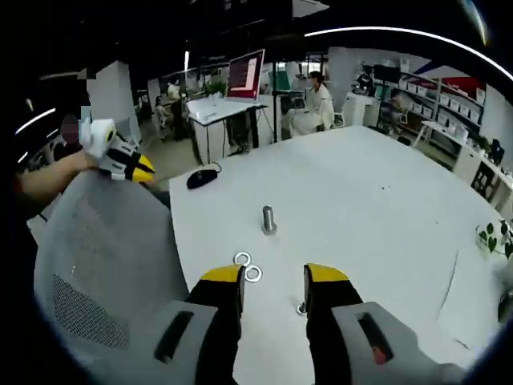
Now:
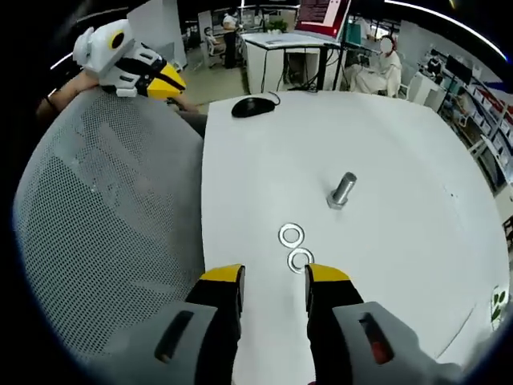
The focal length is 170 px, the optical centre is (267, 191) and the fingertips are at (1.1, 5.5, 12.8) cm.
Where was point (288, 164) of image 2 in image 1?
[233, 213]
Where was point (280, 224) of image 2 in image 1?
[234, 253]
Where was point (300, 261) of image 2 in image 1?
[253, 274]
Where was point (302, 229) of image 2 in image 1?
[249, 254]
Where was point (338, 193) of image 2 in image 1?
[267, 223]
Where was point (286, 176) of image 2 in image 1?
[232, 222]
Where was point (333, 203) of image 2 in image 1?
[266, 231]
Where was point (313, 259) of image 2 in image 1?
[262, 270]
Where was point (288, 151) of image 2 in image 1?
[232, 204]
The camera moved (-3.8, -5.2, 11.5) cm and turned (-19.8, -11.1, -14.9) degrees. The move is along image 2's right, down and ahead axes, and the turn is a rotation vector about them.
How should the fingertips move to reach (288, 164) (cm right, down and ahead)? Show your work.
In image 1: (233, 213)
Lens distortion: too large to triangulate
Estimated depth ≈ 30.6 cm
Right of the camera ≈ 3.9 cm
Down from the camera ≈ -5.0 cm
Offset = (right, down, depth) − fingertips = (3.9, -5.0, 30.6) − (1.1, 5.5, 12.8) = (2.8, -10.5, 17.8) cm
Between the fingers? no
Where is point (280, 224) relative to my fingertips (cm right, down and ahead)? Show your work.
In image 1: (234, 253)
Lens distortion: too large to triangulate
Estimated depth ≈ 24.3 cm
Right of the camera = (x − centre x) × depth ÷ focal length = (280 − 267) × 24.3 ÷ 170 = 1.9 cm
Down from the camera = (y − centre y) × depth ÷ focal length = (224 − 191) × 24.3 ÷ 170 = 4.7 cm
Offset = (right, down, depth) − fingertips = (1.9, 4.7, 24.3) − (1.1, 5.5, 12.8) = (0.8, -0.8, 11.5) cm
Between the fingers? no
